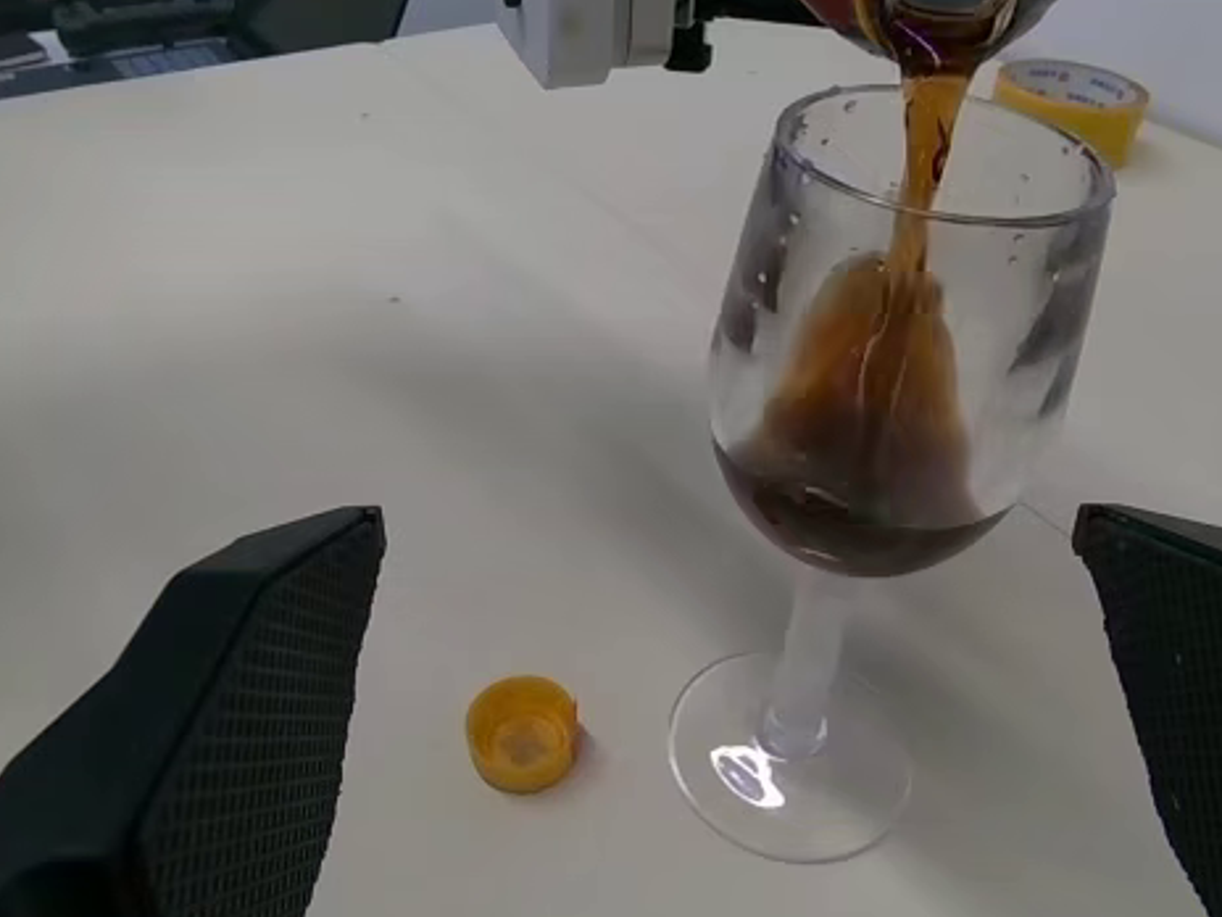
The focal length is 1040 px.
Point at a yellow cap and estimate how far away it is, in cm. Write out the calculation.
Pixel: (522, 718)
Endpoints: (522, 678), (522, 791)
Apparent size = 791 - 678 = 113 px
True size: about 3.1 cm
Depth = focal length * true size / apparent size = 1040 * 3.1 / 113 = 28.5 cm
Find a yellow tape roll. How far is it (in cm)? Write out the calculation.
Pixel: (1096, 104)
Endpoints: (1015, 64), (1138, 131)
Apparent size = sqrt((1138 - 1015)^2 + (131 - 64)^2) = 140 px
True size: about 8.4 cm
Depth = focal length * true size / apparent size = 1040 * 8.4 / 140 = 62.4 cm
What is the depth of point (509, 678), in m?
0.29
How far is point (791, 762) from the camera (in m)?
0.30
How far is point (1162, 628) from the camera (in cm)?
8.8
